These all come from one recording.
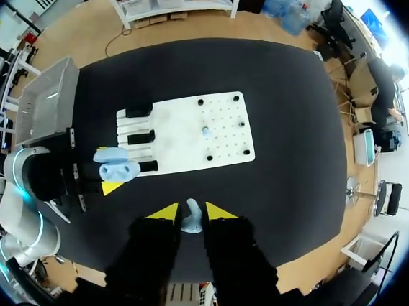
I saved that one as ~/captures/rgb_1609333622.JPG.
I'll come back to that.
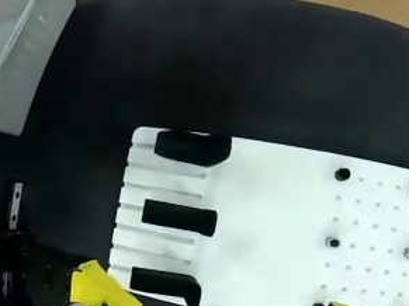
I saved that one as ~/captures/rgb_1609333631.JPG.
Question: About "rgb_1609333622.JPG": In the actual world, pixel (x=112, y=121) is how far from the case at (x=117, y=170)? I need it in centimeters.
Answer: 23 cm

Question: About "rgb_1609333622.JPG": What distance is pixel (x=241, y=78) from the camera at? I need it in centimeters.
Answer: 33 cm

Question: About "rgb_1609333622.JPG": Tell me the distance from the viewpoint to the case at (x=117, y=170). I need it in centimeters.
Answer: 15 cm

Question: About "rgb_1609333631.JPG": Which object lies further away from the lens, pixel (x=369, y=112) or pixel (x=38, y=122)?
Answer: Pixel (x=38, y=122)

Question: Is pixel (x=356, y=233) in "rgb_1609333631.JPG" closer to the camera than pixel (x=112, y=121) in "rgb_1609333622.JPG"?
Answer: Yes

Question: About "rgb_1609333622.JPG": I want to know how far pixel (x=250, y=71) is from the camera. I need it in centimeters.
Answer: 34 cm

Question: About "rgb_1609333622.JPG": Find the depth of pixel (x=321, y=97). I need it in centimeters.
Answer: 35 cm

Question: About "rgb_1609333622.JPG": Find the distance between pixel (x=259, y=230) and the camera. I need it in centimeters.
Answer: 32 cm

